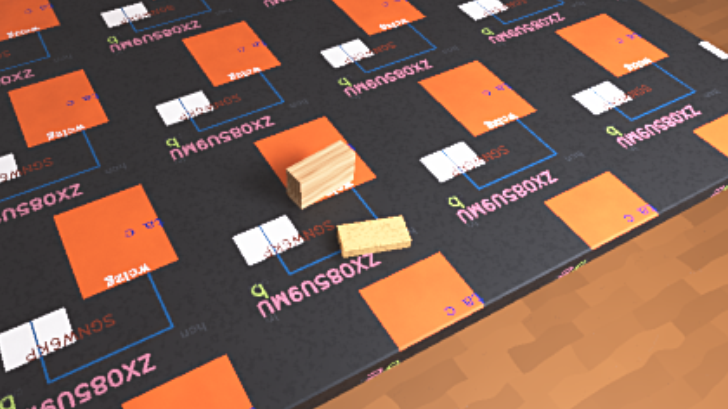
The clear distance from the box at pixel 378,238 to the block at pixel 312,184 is 4.3 centimeters.
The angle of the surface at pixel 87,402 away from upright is 90°.
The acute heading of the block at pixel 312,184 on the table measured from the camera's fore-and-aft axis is 45°.
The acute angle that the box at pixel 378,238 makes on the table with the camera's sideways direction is 14°.
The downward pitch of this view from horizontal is 49°.
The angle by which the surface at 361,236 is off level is 0°.
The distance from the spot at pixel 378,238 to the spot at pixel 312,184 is 8.1 centimeters.
